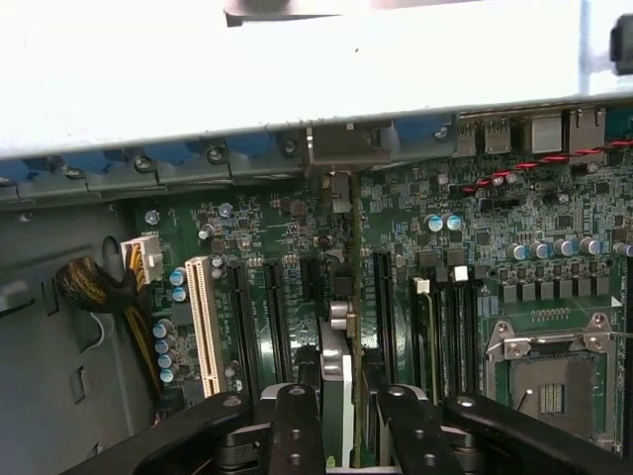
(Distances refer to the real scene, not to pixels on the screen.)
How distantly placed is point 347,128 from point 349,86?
40 millimetres

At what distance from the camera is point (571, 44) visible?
63 millimetres

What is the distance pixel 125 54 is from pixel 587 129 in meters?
0.199

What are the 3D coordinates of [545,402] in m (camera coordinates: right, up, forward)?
(0.136, -0.095, 0.229)

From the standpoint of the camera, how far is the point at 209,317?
0.213m

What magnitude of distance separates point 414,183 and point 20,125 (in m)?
0.182

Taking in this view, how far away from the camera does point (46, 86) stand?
0.064m

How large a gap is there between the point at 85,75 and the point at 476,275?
18.9cm

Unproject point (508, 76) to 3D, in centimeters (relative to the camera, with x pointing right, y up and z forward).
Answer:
(3.2, 2.7, 6.4)

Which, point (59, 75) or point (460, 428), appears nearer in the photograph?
point (59, 75)

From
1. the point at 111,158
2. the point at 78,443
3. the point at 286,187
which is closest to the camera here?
the point at 111,158

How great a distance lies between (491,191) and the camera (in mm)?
211

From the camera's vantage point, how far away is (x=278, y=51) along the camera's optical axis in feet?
0.207

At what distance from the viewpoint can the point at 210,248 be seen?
219 millimetres

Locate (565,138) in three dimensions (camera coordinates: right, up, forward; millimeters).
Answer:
(119, 50, 184)

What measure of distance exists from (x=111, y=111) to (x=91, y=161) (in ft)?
0.123

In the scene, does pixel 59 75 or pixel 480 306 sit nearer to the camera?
pixel 59 75

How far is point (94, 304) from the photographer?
0.156 meters

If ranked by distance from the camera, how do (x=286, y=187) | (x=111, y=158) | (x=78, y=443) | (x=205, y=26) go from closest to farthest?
(x=205, y=26) < (x=111, y=158) < (x=78, y=443) < (x=286, y=187)

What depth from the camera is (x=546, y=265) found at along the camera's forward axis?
218 millimetres

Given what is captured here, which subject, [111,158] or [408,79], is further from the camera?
[111,158]

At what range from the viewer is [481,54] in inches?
2.48

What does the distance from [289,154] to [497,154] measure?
0.149 metres
